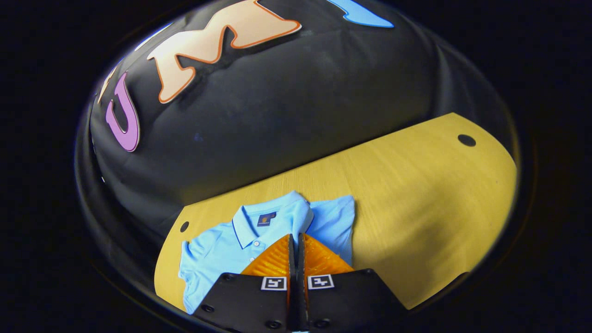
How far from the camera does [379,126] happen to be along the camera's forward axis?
29.9 cm

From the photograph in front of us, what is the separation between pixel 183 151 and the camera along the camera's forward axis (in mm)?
299

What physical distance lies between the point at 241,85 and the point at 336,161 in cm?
26.9

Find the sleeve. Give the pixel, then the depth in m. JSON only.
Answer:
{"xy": [335, 218], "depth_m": 0.190}

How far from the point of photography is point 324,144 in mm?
325

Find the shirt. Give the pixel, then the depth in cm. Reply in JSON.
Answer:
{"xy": [222, 244], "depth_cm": 23.8}

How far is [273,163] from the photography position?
1.145 ft

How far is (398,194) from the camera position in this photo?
182mm

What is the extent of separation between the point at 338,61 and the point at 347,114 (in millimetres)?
134

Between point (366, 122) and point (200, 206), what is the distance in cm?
55.8

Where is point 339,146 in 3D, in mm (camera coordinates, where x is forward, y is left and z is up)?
(332, -100, 62)

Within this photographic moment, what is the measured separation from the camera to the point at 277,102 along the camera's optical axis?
0.850 ft

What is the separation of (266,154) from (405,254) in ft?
1.10

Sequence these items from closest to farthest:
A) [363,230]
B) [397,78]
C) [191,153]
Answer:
[363,230]
[397,78]
[191,153]

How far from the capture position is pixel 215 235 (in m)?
0.27

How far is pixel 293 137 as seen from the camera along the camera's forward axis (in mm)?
309

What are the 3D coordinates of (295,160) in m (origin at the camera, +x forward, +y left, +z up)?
(0.347, 0.004, 0.027)

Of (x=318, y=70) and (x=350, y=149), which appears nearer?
(x=318, y=70)

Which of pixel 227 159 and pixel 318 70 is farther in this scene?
pixel 227 159

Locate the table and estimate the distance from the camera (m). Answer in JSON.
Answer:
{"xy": [416, 184], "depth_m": 0.175}
